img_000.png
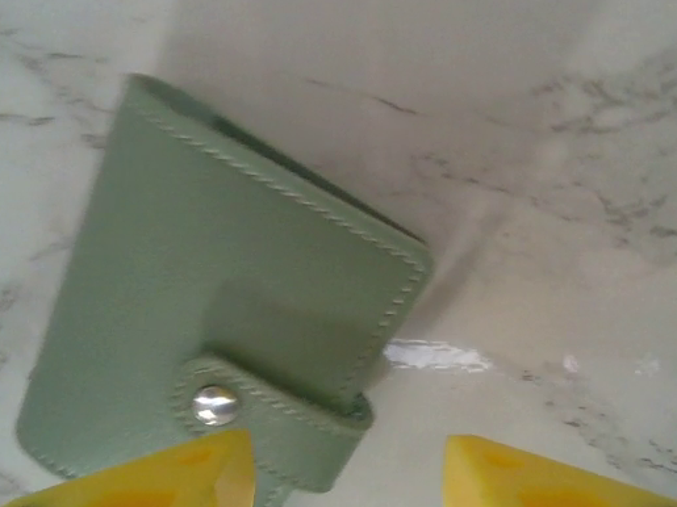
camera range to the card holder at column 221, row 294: 10.9 cm
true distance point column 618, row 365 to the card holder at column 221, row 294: 8.7 cm
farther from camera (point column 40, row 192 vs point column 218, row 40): Point column 40, row 192
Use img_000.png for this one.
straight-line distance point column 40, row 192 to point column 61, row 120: 2.1 cm
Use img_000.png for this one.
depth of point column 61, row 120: 13.1 cm
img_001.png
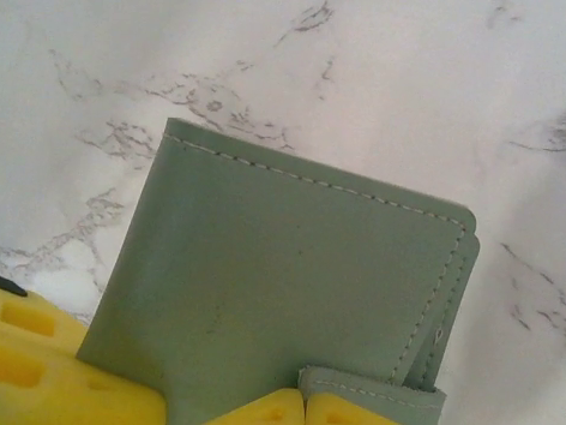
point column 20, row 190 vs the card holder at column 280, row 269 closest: The card holder at column 280, row 269
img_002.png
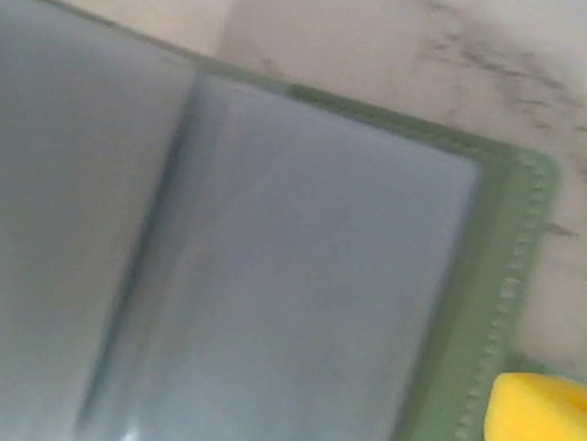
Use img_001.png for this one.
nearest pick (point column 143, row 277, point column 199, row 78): Point column 143, row 277
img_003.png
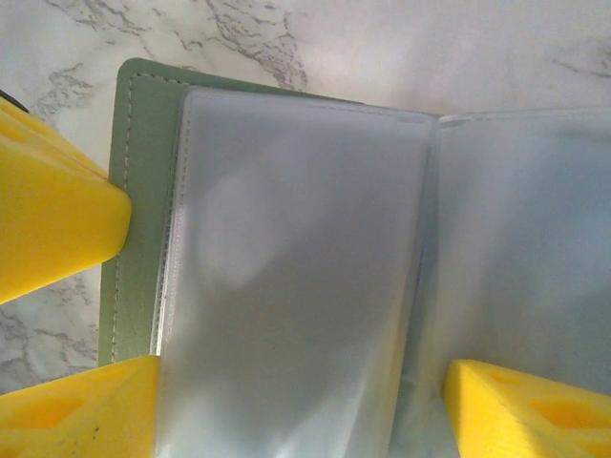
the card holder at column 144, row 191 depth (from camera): 8.8 cm
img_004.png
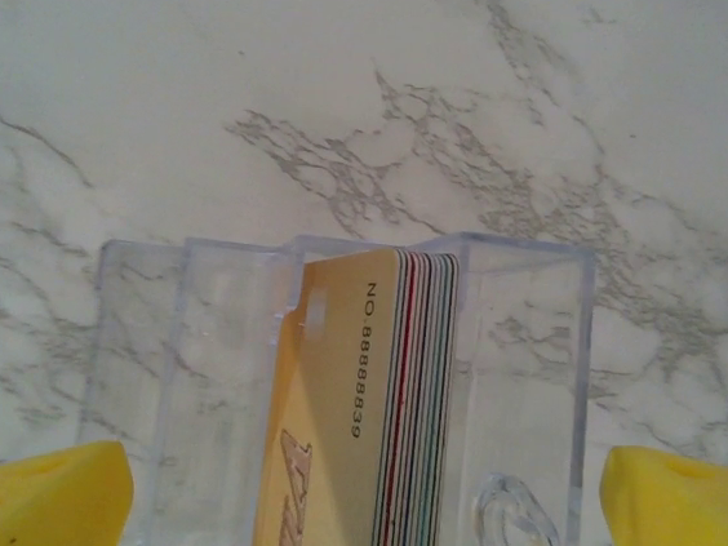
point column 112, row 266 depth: 16.1 cm
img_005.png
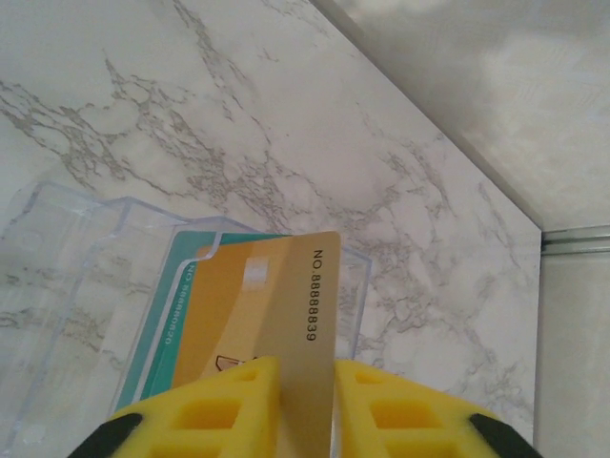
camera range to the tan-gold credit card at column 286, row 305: 10.5 cm
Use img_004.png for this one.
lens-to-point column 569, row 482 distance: 18.2 cm
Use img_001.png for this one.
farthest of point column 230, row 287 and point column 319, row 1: Point column 319, row 1
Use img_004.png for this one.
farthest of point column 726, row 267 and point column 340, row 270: Point column 726, row 267
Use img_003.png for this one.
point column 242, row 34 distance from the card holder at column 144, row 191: 5.5 cm
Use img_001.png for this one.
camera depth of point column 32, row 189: 19.7 cm
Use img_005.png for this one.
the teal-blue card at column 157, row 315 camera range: 17.6 cm
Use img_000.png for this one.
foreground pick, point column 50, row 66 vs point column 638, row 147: Point column 638, row 147
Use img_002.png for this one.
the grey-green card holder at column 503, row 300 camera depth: 14.0 cm
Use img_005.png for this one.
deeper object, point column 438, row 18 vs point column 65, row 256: Point column 438, row 18
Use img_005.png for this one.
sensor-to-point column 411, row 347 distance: 29.8 cm
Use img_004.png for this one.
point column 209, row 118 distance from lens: 17.2 cm
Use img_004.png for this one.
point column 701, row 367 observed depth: 19.7 cm
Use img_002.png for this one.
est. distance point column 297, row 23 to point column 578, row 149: 6.5 cm
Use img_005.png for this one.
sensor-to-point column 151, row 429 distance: 5.9 cm
